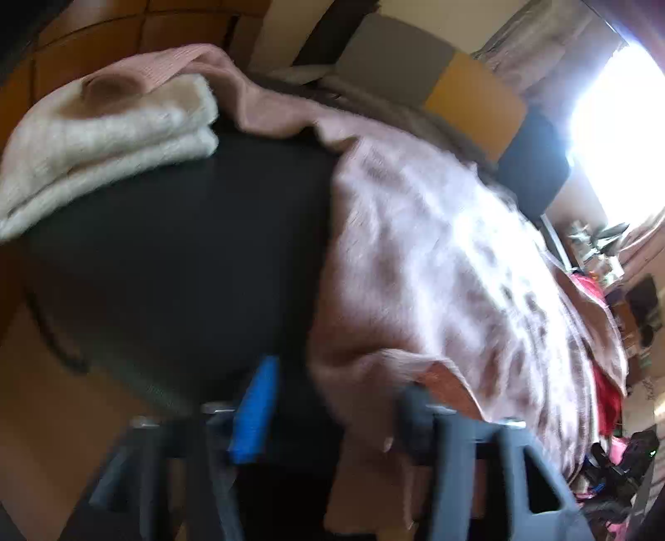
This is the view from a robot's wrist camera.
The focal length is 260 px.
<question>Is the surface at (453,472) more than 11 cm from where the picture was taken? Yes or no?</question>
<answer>No</answer>
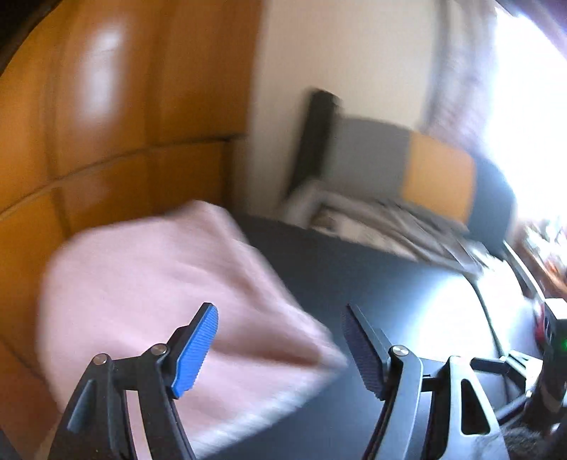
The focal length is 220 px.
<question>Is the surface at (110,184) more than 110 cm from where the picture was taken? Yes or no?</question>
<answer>No</answer>
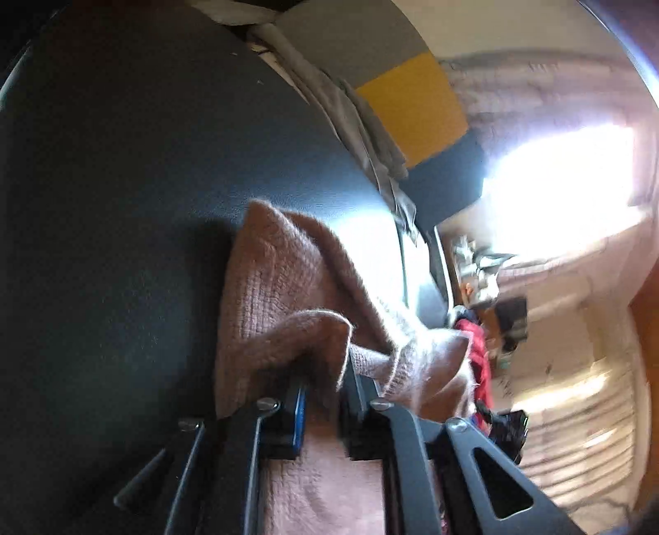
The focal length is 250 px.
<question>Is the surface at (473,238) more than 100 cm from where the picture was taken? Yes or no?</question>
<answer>Yes</answer>
